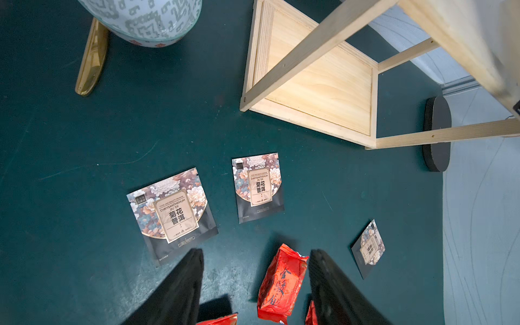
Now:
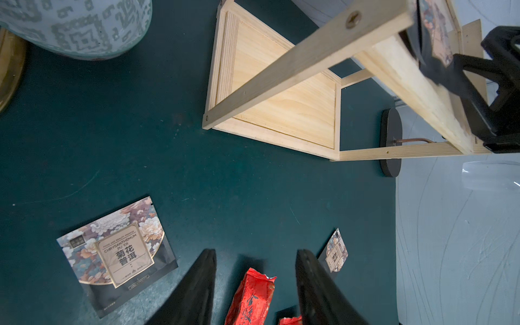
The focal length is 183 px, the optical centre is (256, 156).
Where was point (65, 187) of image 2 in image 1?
[132, 154]
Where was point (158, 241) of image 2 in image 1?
[202, 208]
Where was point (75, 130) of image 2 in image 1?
[140, 108]
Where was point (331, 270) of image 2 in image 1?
[366, 262]
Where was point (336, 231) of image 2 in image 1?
[372, 222]
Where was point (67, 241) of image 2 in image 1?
[133, 198]
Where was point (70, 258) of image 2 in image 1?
[135, 212]
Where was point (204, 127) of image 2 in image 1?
[241, 109]
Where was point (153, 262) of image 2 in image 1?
[197, 226]
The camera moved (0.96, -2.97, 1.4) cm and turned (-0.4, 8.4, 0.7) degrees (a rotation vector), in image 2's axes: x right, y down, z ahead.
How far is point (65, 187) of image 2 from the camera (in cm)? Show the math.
Same point in image 1: (132, 154)
Lens distortion: small
Corrected for the turn = (132, 154) rotated by (0.4, -8.4, -0.7) degrees = (88, 154)
Parallax in y = 154 - 187 = -33 px
Pixels from centre = 154 - 156 = -2 px
Depth = (focal length * move down - pixels from centre * move ahead) / parallax = (183 * (-2.97) - (-2) * 1.4) / (-33) = (-543.51 - (-2.8)) / (-33) = -540.71 / (-33) = 16.4 cm
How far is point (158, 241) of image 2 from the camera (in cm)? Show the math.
Same point in image 1: (202, 208)
Lens distortion: small, but non-square pixels can throw off triangulation
Depth ~ 21.2 cm
